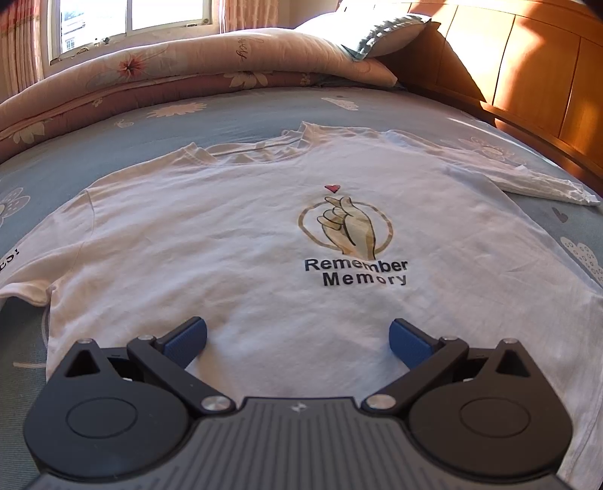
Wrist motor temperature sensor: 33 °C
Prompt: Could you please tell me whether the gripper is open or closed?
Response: It is open.

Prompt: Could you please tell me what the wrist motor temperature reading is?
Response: 33 °C

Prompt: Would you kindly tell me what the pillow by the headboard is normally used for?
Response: Resting the head on.

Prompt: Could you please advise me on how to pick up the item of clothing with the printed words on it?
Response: Pinch a fold of the fabric gently and lift it slowly so that it doesn't snag or stretch.

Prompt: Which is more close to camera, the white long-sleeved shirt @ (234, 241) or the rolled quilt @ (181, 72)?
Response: white long-sleeved shirt

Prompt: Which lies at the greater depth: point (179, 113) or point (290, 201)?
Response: point (179, 113)

